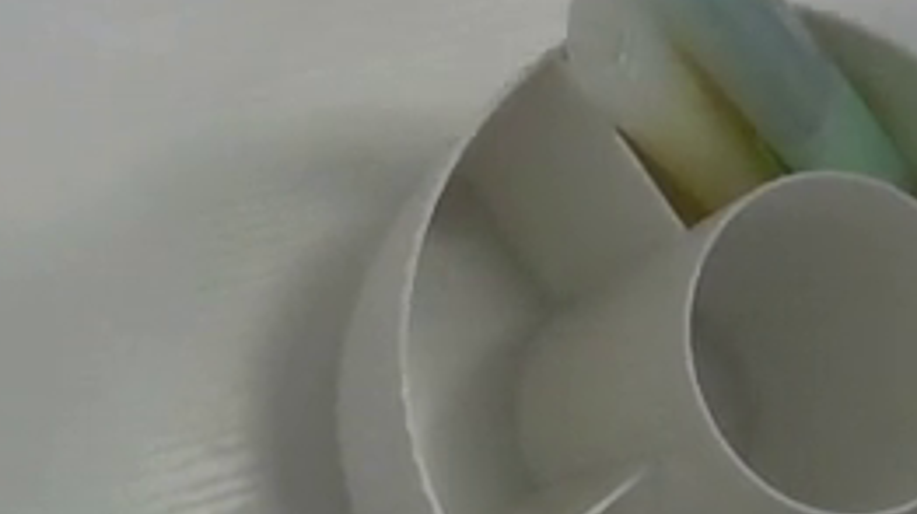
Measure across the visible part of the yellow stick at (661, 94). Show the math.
Physical size ~ 1.9 cm
Opposite edges: (617, 132), (695, 67)
Size in the image = sqrt((695 - 617)**2 + (132 - 67)**2) = 102 px
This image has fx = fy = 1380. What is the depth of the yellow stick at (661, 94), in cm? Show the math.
Depth = focal length * physical size / size in the image = 1380 * 1.9 / 102 = 25.7 cm
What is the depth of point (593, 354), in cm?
27.4
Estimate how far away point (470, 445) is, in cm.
32.5
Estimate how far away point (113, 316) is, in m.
0.326
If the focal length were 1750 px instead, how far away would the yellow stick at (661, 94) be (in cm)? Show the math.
Depth = focal length * physical size / size in the image = 1750 * 1.9 / 102 = 32.6 cm
